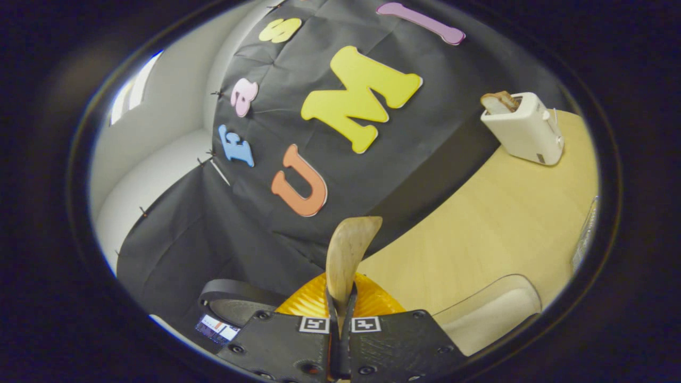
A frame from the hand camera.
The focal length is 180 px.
Measure how far the point at (392, 275) and the point at (304, 241) are from each other. Use centimeters.

Approximately 63.3 centimeters.

Distance, the point at (381, 272) to the point at (263, 250) (centimeters)?

Best guess: 74.4 centimeters.

What distance is the point at (466, 186) from the camera at (centimeters)?

That's 47.8 centimeters.

What's the as-the-crow-flies distance from the point at (466, 186) to the point at (313, 289) (centimeters)?

About 60.4 centimeters apart.

What's the depth of the point at (304, 241) in this frame (centimeters)?

101.9 centimeters from the camera.

